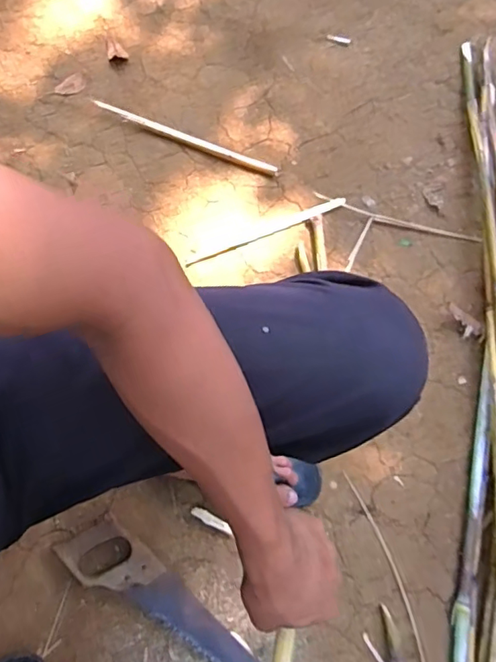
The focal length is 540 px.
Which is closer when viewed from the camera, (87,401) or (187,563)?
(87,401)

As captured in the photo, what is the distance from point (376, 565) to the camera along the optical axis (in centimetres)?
82.3

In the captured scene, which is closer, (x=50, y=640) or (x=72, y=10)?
(x=50, y=640)

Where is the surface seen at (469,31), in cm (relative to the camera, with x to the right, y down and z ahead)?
(43.8, -61.3, 115.9)

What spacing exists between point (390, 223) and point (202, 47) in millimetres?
521

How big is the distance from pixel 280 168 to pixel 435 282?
0.341 meters

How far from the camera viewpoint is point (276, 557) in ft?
1.255

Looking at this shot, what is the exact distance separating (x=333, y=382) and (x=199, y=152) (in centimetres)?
73.2

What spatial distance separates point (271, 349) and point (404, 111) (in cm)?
87.0

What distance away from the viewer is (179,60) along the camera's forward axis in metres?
1.055

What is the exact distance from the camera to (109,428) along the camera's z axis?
42.4 centimetres

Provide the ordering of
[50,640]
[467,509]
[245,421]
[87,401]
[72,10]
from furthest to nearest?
[72,10] > [467,509] > [50,640] > [87,401] > [245,421]

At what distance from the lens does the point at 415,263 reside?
3.253ft

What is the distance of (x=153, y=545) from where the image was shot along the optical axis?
767 millimetres

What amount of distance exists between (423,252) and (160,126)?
0.531 m

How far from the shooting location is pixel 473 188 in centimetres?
105.7

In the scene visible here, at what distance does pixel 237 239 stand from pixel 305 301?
571 mm

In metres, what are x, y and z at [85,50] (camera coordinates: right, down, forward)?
(-0.330, -0.565, 1.028)

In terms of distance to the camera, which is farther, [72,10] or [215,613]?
[72,10]

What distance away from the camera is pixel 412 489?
86.2cm

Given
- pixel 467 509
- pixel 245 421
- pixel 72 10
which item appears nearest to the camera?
pixel 245 421

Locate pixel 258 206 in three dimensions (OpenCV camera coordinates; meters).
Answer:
(0.012, -0.227, 0.980)

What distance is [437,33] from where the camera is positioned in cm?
115.8
